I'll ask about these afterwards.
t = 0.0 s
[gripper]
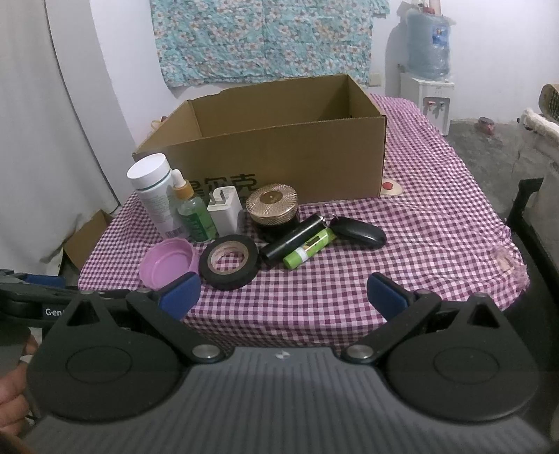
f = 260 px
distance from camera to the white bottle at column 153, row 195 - 27 centimetres
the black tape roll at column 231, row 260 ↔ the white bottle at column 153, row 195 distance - 12 centimetres
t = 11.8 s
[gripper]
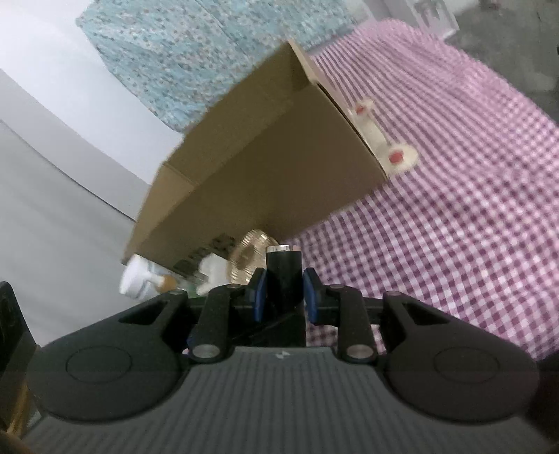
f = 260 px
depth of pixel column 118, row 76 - 118 centimetres
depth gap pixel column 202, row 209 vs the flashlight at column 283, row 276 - 9 centimetres
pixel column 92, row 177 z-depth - 105 centimetres
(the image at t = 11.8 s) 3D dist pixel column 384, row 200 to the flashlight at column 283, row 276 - 12 centimetres
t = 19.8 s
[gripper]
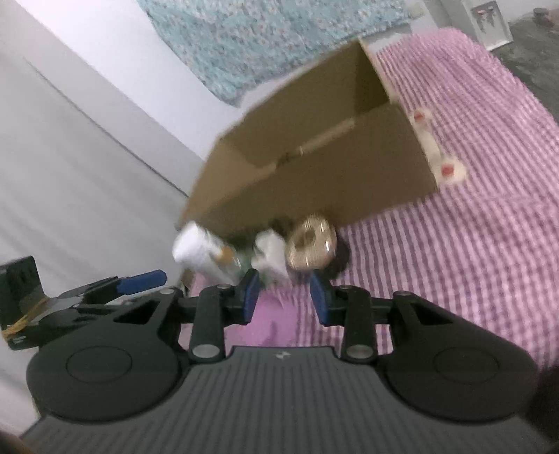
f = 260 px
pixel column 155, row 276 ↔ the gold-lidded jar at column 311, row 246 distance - 17 centimetres
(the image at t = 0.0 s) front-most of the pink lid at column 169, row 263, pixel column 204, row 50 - the pink lid at column 169, row 263
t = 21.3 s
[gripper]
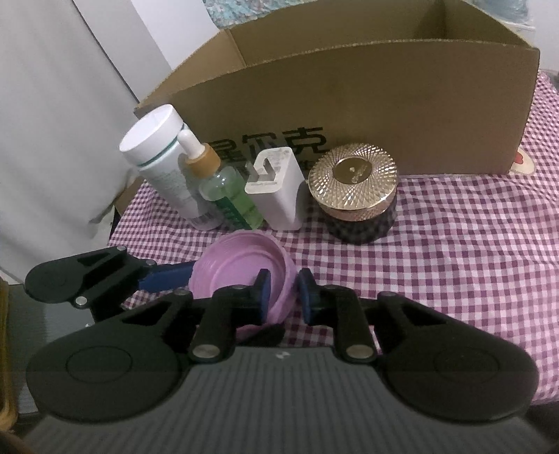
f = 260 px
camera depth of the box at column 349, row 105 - 15 centimetres
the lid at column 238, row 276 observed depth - 16 centimetres
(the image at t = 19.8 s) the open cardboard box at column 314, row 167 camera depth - 22 centimetres
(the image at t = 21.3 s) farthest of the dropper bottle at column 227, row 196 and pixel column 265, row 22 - pixel column 265, row 22
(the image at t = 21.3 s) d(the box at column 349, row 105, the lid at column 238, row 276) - 13 centimetres
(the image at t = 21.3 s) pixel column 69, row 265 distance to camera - 13 centimetres
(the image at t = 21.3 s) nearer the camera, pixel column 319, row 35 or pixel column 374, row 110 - pixel column 374, row 110
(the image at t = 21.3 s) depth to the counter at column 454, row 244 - 14 centimetres
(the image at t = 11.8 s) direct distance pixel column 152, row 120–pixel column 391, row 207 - 148 centimetres
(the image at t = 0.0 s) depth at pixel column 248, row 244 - 28 centimetres
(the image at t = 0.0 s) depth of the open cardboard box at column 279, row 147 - 29 centimetres
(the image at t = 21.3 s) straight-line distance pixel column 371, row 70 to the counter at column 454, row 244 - 12 centimetres
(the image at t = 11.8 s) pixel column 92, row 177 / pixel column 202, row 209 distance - 123 centimetres
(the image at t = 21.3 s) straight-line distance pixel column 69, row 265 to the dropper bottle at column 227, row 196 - 12 centimetres
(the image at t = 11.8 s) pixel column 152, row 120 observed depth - 129 centimetres
